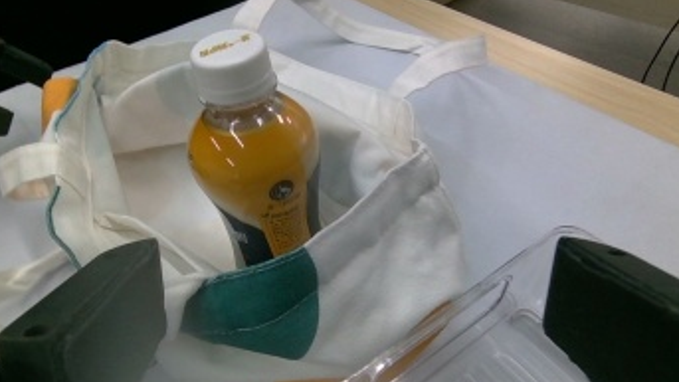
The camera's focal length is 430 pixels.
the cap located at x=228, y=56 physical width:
2.8 centimeters
